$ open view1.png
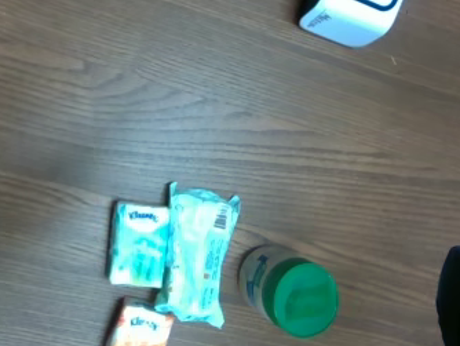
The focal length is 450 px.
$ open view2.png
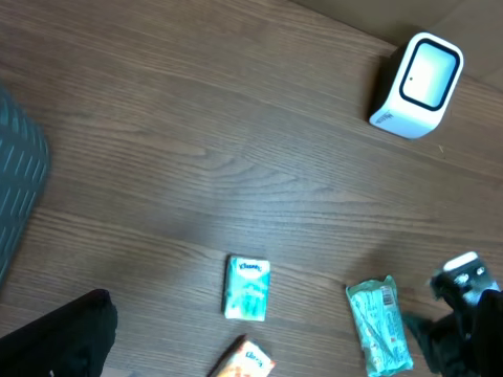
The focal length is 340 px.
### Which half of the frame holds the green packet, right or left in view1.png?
left

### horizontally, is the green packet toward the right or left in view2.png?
right

